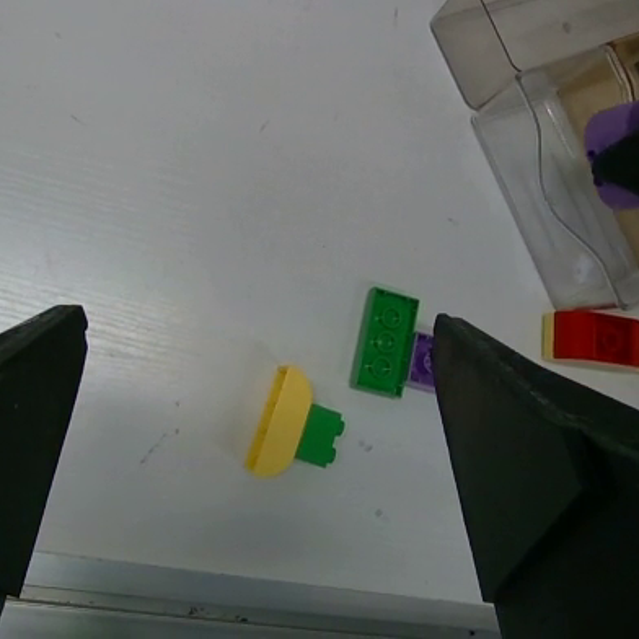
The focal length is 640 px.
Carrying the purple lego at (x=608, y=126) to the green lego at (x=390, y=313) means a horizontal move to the left in the frame.
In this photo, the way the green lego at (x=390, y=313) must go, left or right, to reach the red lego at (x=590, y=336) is right.
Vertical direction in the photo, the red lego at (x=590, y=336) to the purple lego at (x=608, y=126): up.
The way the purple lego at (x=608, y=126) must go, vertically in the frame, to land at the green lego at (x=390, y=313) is down.
